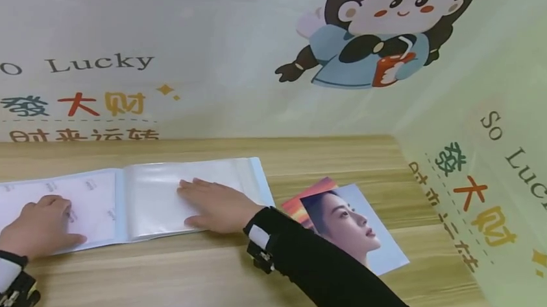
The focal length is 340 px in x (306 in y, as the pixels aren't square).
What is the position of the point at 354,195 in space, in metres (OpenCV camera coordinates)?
(0.154, 0.090, 0.662)

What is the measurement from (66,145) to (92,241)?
0.705 ft

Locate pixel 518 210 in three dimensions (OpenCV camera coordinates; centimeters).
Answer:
(35.4, 9.1, 51.3)

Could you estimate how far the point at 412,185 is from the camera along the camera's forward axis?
0.71m

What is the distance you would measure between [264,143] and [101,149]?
31.2 centimetres

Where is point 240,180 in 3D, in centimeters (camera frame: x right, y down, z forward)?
(-6.0, 5.5, 61.8)

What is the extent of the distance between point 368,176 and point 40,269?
0.59m

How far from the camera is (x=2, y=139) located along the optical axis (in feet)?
1.83

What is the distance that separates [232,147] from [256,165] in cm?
7.0

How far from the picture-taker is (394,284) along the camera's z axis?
57.2 cm

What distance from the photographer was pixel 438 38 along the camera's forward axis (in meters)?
0.54

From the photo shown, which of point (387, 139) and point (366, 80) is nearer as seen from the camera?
point (366, 80)

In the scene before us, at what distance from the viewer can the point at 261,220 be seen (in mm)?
454

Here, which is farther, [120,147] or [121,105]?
[120,147]

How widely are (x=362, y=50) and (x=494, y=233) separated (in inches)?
14.92

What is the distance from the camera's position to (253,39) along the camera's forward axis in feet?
1.48

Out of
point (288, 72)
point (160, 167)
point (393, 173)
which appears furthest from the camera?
point (393, 173)

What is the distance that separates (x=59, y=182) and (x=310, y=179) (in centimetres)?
44.2

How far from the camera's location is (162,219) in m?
0.53

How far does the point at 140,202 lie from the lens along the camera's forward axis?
0.54 metres

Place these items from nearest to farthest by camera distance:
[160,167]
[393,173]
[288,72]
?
[288,72] < [160,167] < [393,173]

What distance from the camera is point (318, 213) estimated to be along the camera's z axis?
62.1cm

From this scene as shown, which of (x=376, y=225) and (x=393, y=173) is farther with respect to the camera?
(x=393, y=173)
